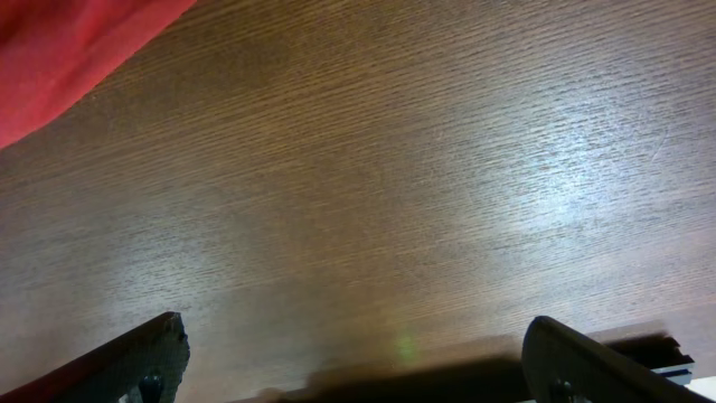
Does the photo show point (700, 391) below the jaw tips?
yes
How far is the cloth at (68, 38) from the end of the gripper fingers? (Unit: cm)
18.0 cm
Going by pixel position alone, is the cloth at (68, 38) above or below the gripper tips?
above
